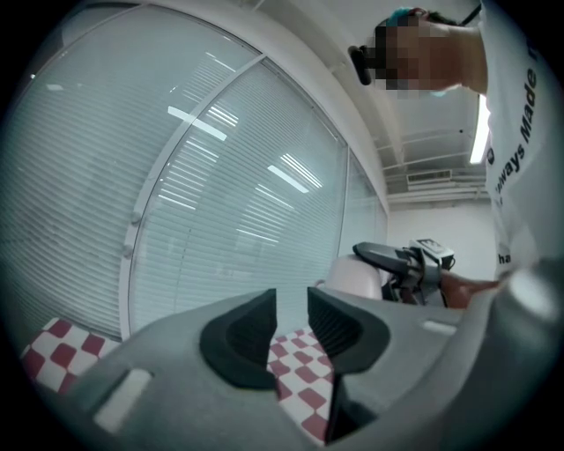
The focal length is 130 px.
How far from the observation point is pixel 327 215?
935mm

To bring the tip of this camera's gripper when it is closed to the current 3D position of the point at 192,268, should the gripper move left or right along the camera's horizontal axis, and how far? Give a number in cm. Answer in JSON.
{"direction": "left", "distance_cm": 33.8}

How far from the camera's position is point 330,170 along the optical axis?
994mm

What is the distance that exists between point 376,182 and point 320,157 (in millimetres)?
1707

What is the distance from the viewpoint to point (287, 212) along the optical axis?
0.691 meters

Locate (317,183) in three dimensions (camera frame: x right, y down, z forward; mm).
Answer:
(208, -281, 872)

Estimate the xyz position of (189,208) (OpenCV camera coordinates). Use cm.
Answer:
(-33.5, -5.6, 39.3)

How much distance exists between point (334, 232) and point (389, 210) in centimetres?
302.1

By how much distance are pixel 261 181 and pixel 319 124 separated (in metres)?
0.826

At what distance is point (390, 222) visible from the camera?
2829mm

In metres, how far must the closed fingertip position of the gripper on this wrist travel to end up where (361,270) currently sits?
0.095

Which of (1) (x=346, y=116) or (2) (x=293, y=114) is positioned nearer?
(2) (x=293, y=114)

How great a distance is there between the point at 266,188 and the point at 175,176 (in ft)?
1.226

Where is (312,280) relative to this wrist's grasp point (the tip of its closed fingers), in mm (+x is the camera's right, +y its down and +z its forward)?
(157, 312, 712)

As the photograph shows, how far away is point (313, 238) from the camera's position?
32.49 inches

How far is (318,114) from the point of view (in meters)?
0.938

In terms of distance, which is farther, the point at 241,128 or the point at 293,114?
the point at 293,114

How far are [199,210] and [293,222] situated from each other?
0.453 metres

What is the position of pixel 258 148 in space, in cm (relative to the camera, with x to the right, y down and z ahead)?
(-13.5, -36.3, 57.2)

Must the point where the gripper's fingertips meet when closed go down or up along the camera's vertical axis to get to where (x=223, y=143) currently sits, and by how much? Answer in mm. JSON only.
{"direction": "up", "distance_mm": 387}

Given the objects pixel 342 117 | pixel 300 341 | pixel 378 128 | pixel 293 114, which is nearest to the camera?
pixel 300 341

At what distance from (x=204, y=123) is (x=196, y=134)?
0.064 metres

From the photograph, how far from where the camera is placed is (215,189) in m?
0.454

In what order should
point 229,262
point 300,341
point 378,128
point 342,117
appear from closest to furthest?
1. point 229,262
2. point 300,341
3. point 342,117
4. point 378,128

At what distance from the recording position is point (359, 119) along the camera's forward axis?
1.710 metres

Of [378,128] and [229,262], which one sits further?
[378,128]

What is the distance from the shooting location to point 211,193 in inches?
17.43
